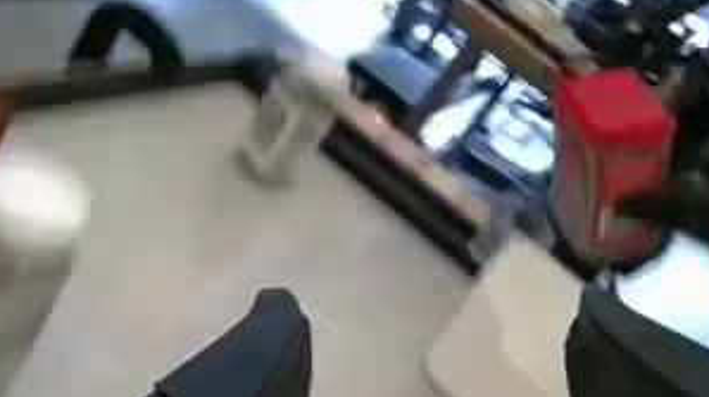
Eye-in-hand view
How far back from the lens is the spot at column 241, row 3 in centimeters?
361.9 cm.

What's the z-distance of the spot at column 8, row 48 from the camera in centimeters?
220.4 cm.

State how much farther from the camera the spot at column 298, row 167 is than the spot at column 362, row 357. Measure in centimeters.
12.5 cm.

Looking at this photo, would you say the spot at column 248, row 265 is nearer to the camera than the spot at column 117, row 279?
No.

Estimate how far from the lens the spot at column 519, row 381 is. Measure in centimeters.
50.4 cm.

